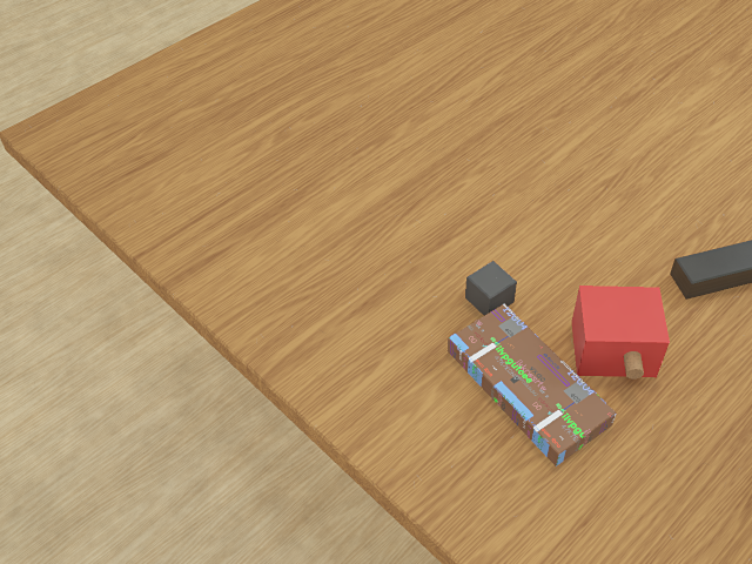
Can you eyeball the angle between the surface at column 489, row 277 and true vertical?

roughly 90°

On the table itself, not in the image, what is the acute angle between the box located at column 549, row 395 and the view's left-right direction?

roughly 55°

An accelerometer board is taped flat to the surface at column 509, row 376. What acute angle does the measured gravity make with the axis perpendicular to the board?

roughly 0°

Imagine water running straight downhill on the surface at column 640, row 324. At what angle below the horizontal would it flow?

roughly 0°

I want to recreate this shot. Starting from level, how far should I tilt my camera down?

roughly 50°

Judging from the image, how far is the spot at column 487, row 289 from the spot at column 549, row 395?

roughly 5 inches

